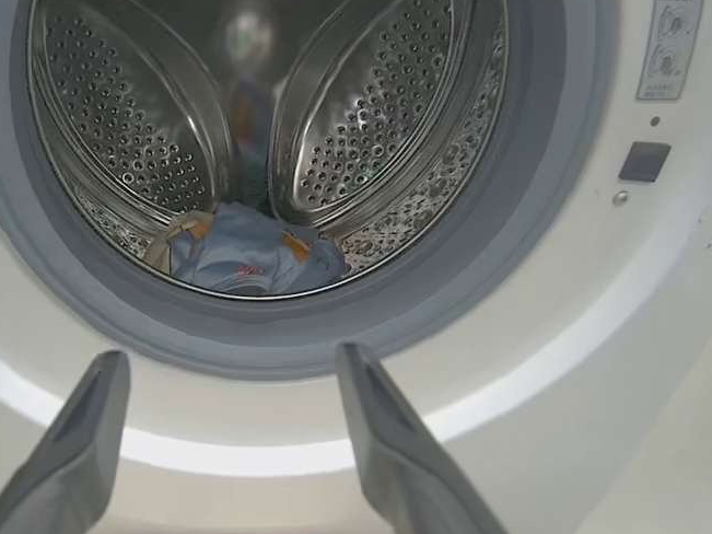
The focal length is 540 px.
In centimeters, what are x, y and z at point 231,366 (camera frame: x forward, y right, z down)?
(36.2, -8.5, 6.9)

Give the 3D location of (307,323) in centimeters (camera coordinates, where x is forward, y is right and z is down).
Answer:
(36.8, -3.2, 3.8)

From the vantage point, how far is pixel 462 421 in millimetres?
418

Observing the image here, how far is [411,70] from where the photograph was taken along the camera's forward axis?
2.047ft

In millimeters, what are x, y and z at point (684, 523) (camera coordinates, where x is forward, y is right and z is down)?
(785, 425, 339)

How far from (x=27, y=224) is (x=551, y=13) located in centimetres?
28.9

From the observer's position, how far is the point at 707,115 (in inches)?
13.14

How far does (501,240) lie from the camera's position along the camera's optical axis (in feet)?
1.142

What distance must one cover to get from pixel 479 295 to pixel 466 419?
0.350 ft

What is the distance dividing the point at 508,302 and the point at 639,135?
11.7cm

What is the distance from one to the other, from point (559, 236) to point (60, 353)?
12.59 inches

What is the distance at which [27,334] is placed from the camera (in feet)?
0.989

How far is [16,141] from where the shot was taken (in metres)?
0.252

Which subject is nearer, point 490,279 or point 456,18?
point 490,279

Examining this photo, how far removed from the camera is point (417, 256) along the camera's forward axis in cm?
36.1

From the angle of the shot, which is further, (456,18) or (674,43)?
(456,18)

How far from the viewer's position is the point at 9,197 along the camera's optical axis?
0.259 meters

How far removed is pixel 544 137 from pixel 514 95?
0.027 m

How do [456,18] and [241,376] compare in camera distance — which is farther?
[456,18]

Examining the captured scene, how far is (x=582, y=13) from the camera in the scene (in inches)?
11.45

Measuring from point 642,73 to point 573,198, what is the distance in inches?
2.79
